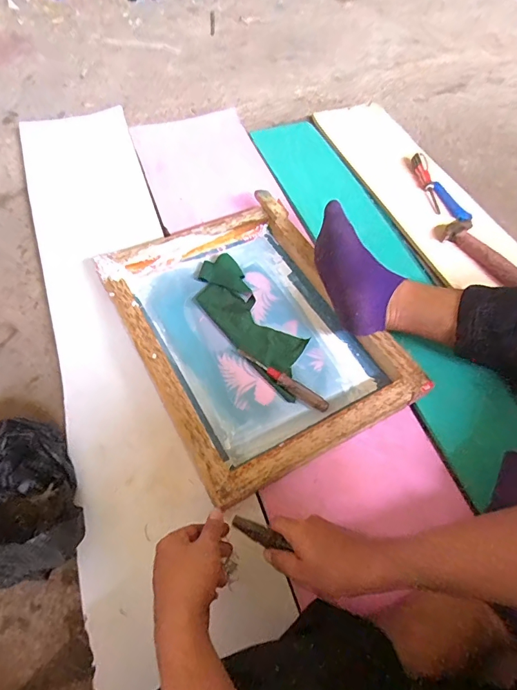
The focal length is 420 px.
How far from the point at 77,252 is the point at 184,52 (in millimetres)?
803

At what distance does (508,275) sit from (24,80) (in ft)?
4.01

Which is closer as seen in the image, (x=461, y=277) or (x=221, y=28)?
(x=461, y=277)

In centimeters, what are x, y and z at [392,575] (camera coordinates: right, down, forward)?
(13.8, 23.7, 43.3)

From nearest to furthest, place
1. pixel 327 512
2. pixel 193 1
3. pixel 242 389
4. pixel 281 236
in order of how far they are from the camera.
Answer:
pixel 327 512 < pixel 242 389 < pixel 281 236 < pixel 193 1

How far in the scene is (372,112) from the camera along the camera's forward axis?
1.01 meters

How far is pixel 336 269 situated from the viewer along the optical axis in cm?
73.3

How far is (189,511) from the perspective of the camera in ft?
1.88

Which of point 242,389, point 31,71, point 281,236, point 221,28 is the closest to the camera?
point 242,389

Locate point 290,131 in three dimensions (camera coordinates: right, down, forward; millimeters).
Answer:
(72, -485, 958)

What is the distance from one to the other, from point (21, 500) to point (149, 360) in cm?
24.4

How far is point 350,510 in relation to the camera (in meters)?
0.60

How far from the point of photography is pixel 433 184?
88.8cm

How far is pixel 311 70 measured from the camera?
1.17 m

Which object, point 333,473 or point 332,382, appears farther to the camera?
point 332,382

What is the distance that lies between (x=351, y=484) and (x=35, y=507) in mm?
419

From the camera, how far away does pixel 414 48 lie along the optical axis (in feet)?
4.03

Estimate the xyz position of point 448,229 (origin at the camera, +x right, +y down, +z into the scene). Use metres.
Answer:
(0.371, -0.225, 0.824)

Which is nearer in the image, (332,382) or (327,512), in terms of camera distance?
(327,512)

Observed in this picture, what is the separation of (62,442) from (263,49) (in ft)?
4.02

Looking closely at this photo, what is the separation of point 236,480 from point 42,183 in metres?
0.73

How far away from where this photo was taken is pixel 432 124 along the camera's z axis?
3.300 ft

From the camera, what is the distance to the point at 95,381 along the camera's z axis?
0.66 metres
